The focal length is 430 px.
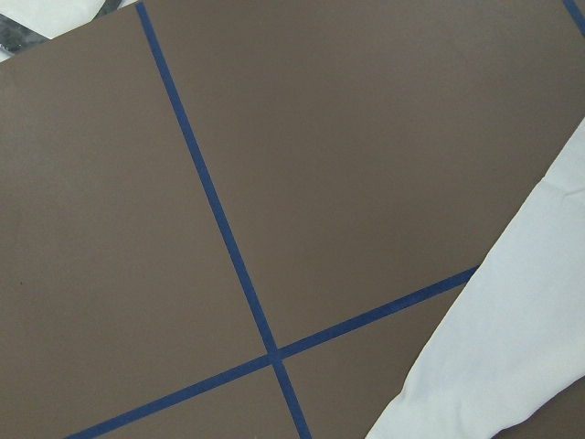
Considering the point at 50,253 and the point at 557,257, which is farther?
the point at 50,253

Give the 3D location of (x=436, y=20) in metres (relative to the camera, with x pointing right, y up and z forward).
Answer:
(0.145, 0.204, 0.430)

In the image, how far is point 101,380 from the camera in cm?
40.2

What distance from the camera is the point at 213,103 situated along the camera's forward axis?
0.44 meters

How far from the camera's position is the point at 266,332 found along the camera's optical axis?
1.299 ft

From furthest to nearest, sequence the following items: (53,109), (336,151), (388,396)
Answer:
1. (53,109)
2. (336,151)
3. (388,396)

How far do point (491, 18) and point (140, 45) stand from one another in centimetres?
36.3

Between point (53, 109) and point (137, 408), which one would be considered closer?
point (137, 408)

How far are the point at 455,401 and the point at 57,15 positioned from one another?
0.67m

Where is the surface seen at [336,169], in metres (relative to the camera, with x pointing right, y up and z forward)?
(0.043, 0.051, 0.414)

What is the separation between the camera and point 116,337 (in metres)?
0.41

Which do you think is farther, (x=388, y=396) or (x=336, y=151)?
(x=336, y=151)

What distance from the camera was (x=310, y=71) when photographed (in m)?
0.43

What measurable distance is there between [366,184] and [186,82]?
21.4cm

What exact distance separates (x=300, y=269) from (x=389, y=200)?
107mm

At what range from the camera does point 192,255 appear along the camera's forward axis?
16.25 inches

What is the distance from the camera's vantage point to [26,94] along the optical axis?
0.46 m

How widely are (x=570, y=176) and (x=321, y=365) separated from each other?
0.29 meters

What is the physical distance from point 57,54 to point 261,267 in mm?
323

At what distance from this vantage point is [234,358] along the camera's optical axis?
1.295ft

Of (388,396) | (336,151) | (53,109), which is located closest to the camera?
(388,396)

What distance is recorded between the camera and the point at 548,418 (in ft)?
1.20

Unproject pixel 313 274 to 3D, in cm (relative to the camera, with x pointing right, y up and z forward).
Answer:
(2.0, -5.0, 40.1)
